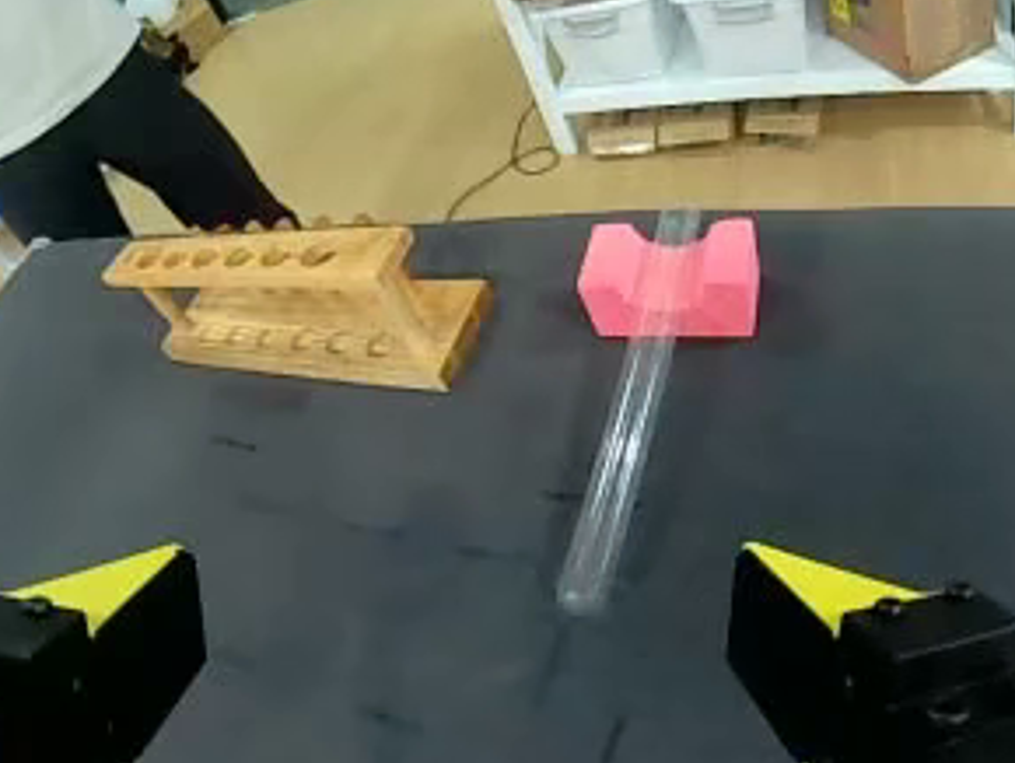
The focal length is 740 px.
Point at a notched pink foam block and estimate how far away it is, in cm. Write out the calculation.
Pixel: (719, 288)
Endpoints: (579, 278), (757, 278)
Size in the image = 757 - 579 = 178 px
Physical size ≈ 8.4 cm
Depth = focal length * physical size / size in the image = 740 * 8.4 / 178 = 34.9 cm
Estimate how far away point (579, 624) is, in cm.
27.0
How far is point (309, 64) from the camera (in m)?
3.053
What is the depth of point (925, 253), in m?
0.325
